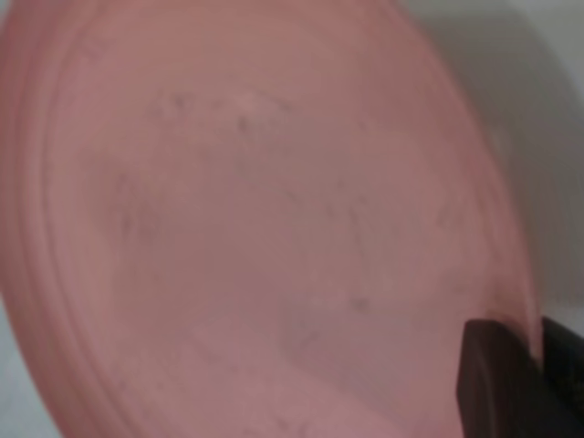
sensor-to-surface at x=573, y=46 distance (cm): 12
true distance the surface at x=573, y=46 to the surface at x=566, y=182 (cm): 3
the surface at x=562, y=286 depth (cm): 14
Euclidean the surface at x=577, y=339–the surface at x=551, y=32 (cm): 7
